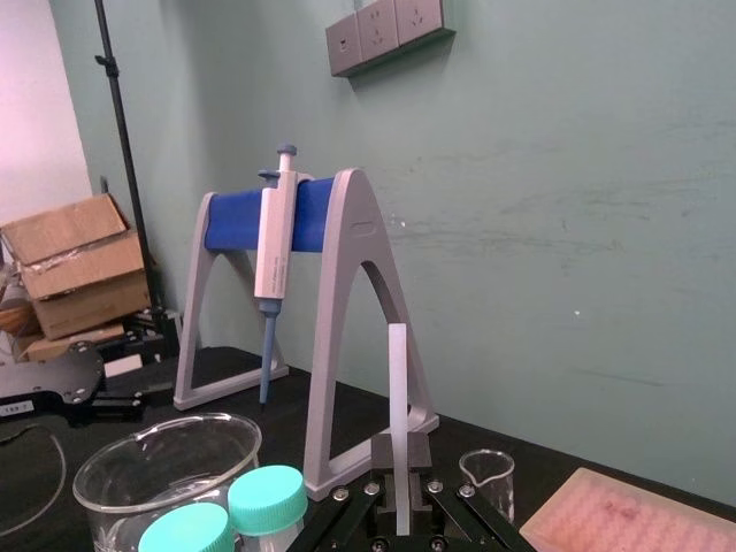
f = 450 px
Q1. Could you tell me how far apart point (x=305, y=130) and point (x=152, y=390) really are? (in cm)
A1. Around 75.1 centimeters, point to point.

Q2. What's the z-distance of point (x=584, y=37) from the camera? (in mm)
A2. 569 millimeters.

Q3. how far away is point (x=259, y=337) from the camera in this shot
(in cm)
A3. It's roughly 132.6 centimeters from the lens.

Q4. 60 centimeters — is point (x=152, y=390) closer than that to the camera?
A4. yes

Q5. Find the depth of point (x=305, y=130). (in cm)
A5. Its depth is about 98.9 centimeters.

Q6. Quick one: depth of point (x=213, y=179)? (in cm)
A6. The camera is 132.9 centimeters from point (x=213, y=179).

